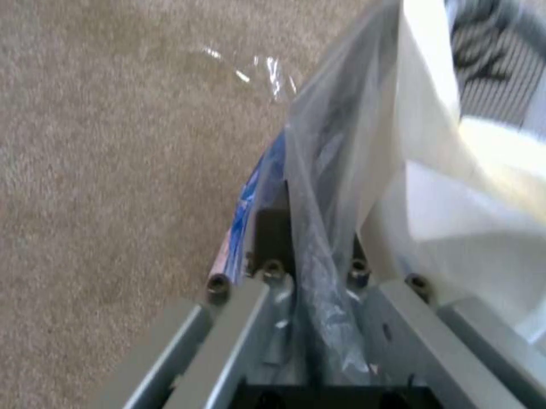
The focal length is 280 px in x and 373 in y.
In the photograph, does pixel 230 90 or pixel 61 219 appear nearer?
pixel 61 219

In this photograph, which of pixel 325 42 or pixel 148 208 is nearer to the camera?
pixel 148 208

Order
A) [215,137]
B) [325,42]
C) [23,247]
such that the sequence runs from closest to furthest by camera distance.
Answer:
[23,247], [215,137], [325,42]

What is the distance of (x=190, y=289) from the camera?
1.004ft

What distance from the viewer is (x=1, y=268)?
0.832 ft

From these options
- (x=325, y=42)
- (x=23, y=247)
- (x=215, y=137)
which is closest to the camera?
(x=23, y=247)

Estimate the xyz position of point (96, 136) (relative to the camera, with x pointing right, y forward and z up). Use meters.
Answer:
(-0.191, 0.298, 0.056)

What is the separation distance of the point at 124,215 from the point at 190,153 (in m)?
0.088

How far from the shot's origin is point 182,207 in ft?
1.040

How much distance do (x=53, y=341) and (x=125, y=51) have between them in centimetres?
24.2

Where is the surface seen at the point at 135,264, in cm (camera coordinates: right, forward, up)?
(-14.6, 29.3, -4.8)

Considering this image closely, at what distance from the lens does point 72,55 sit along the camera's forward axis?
0.984 ft

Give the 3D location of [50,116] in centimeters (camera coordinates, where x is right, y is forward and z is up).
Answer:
(-23.1, 28.5, 6.9)

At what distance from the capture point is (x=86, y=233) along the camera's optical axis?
0.282 meters

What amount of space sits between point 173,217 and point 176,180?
3.3 cm

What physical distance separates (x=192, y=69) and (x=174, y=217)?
14.3 cm

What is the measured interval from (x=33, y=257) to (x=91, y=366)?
3.79 inches

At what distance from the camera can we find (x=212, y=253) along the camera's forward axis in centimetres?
32.2

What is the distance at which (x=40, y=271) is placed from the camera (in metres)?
0.264

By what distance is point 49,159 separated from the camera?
280mm

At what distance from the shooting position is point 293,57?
399mm

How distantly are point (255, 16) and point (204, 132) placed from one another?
15.3cm

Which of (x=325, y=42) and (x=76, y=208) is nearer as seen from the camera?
(x=76, y=208)
